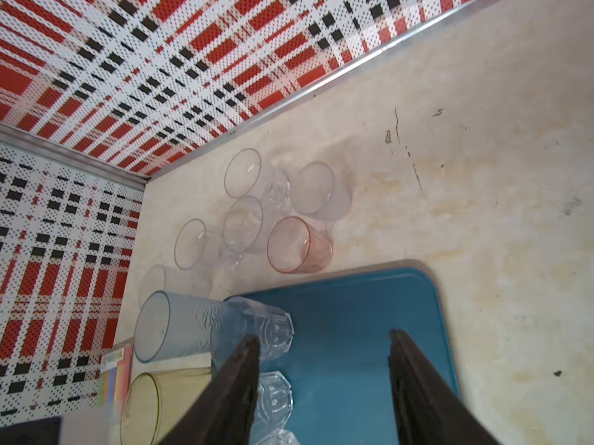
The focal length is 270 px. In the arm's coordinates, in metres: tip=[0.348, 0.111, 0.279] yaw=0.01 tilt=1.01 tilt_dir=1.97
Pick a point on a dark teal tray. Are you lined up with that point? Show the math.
Dark teal tray: pixel (346, 310)
Spot straight below the gripper: (441, 344)
Error right in the image ≈ -0.116 m
Error up in the image ≈ 0.036 m
Image right, in the arm's axes = (cos(yaw), sin(yaw)) = (cos(0.01), sin(0.01)) = (1.000, 0.010)
Image up, in the arm's axes = (-sin(yaw), cos(yaw)) = (-0.010, 1.000)
Move = error right × image right + error up × image up = -0.116 × (1.000, 0.010) + 0.036 × (-0.010, 1.000) = (-0.116, 0.035) m
Target = tip + move = (0.348, 0.111) + (-0.116, 0.035) = (0.232, 0.146) m
Distance to move = √((-0.116)² + 0.035²) = 0.121 m
Lined up (within 0.02 m)? 0.121 ≥ 0.02, so no
